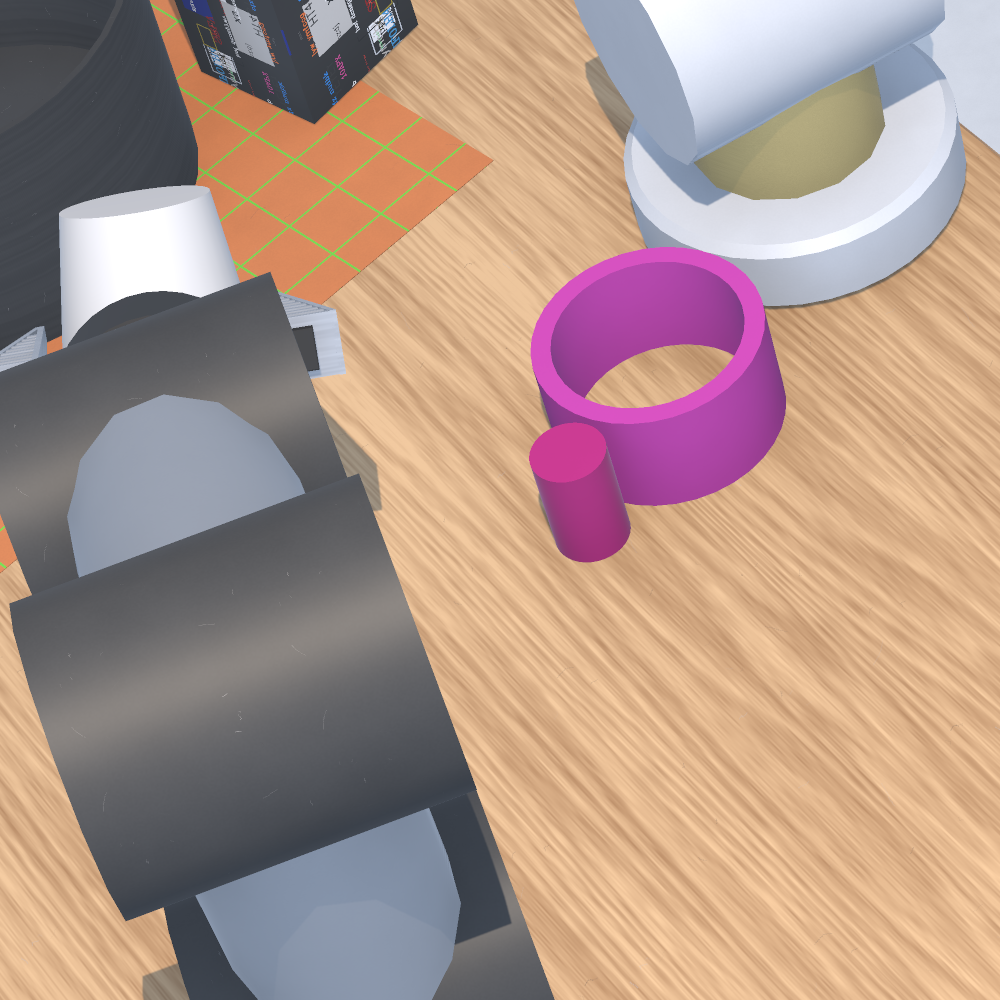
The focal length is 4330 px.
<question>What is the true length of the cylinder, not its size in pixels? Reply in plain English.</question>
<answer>A ruler laid along the cylinder would read about 0.06 m.</answer>
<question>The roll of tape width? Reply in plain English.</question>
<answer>To grasp the roll of tape, the gripper must open about 0.09 m.</answer>
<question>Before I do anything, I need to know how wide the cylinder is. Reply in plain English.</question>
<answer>The estimated width of the cylinder is 0.03 m.</answer>
